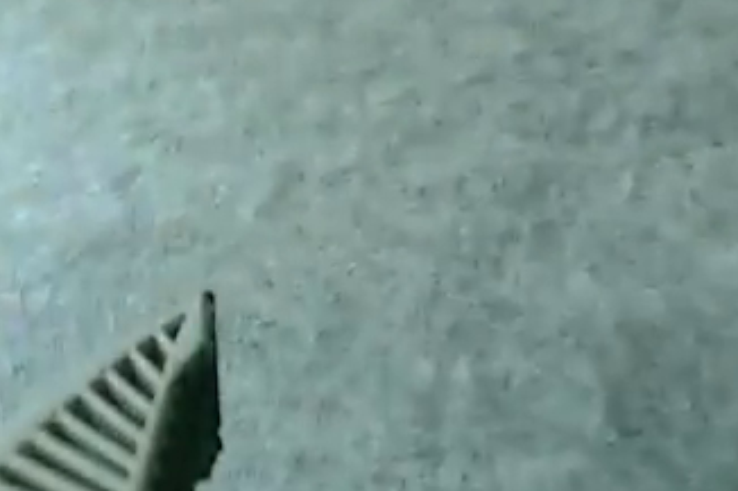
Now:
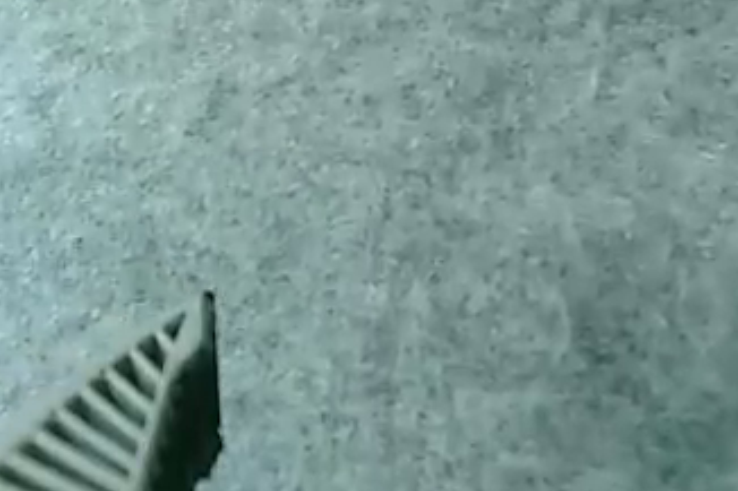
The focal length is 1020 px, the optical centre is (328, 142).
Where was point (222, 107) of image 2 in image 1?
[290, 192]
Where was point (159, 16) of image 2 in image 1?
[233, 107]
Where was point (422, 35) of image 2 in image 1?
[474, 134]
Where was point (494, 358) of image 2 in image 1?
[533, 428]
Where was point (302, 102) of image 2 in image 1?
[362, 190]
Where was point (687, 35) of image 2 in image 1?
[713, 144]
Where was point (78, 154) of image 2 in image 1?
[154, 229]
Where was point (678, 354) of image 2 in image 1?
[700, 430]
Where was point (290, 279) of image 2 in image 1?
[349, 350]
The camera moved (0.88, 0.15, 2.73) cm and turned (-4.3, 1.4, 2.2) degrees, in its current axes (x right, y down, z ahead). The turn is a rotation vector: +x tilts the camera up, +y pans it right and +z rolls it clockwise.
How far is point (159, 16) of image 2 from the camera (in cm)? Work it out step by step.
Same point in image 1: (233, 107)
Lens distortion: small
Corrected for the turn = (233, 107) rotated by (4.3, -1.4, -2.2) degrees = (204, 34)
Parallax in x = 204 − 159 = 45 px
Pixels from centre = 204 − 328 = -124 px
Depth = (focal length × move right − pixels from centre × move ahead) / parallax = (1020 × 0.88 − (-124) × 2.73) / 45 = (897.6 − (-338.52)) / 45 = 1236.12 / 45 = 27.5 cm
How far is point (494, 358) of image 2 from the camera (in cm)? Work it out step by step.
Same point in image 1: (533, 428)
Lens distortion: small
Corrected for the turn = (533, 428) rotated by (4.3, -1.4, -2.2) degrees = (513, 339)
Parallax in x = 513 − 494 = 19 px
Pixels from centre = 513 − 328 = 185 px
Depth = (focal length × move right − pixels from centre × move ahead) / parallax = (1020 × 0.88 − 185 × 2.73) / 19 = (897.6 − 505.05) / 19 = 392.55 / 19 = 20.7 cm
